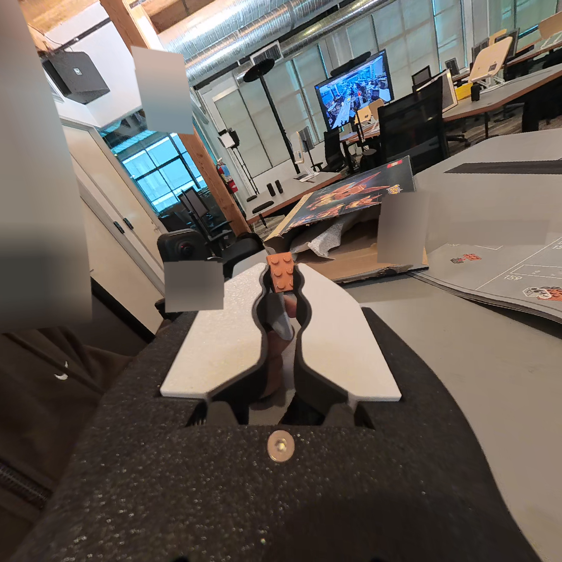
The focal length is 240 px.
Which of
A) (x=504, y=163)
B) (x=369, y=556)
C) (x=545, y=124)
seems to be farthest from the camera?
(x=545, y=124)

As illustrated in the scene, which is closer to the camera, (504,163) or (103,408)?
(103,408)

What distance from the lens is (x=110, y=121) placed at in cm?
344.8

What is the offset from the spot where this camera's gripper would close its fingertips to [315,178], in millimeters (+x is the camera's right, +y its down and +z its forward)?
(288, -829, 1792)

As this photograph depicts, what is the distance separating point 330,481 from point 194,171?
18.524 ft

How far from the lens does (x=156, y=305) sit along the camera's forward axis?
40.5 cm

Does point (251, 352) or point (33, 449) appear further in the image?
point (33, 449)

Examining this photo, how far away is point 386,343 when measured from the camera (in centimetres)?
8.0

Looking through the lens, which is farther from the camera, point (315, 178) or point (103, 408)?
point (315, 178)

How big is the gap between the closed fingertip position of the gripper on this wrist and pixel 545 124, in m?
4.395

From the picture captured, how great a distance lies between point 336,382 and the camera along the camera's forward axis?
0.219ft

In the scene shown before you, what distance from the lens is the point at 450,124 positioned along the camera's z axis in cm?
432.1

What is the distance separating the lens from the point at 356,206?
0.390 meters

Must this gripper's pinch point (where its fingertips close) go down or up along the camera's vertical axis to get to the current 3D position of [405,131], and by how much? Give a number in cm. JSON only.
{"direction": "up", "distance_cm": 115.4}

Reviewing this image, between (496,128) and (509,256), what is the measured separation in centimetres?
484.0

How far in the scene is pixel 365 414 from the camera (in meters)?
0.060

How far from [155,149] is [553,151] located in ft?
18.737

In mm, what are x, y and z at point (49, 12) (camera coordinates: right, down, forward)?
(-2655, -3082, 2706)

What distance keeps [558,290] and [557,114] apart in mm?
4422

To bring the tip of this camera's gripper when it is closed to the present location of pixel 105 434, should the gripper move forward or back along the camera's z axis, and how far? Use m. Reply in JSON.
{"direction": "back", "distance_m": 0.090}

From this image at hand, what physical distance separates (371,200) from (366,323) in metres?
0.349

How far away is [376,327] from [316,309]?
0.023 meters

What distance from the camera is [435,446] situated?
0.177ft

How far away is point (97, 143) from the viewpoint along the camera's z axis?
332.6 centimetres

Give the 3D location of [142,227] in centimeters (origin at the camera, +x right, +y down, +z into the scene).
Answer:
(-199.5, -76.5, 339.3)

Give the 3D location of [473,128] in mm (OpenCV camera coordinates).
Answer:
(3233, -2560, 3955)

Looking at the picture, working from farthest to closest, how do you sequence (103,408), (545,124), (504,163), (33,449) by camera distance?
1. (545,124)
2. (504,163)
3. (33,449)
4. (103,408)
